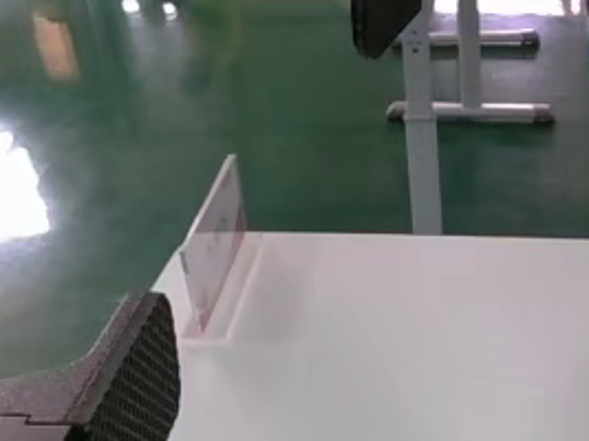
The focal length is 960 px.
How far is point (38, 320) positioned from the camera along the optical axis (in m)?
1.876

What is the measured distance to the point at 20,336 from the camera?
1.844m

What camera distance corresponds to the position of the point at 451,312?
828mm

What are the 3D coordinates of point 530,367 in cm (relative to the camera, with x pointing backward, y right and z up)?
(-76.0, 19.3, -12.0)

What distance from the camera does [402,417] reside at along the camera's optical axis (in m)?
0.720

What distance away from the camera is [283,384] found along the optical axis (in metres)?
0.758

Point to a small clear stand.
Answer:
(217, 245)

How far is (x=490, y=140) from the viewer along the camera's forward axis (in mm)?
2153

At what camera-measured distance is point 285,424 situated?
0.722 meters

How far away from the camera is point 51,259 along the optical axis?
2.061 meters

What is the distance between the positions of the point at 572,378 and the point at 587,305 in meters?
0.104

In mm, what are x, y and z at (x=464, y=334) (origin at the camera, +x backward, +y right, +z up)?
(-799, 145, -96)
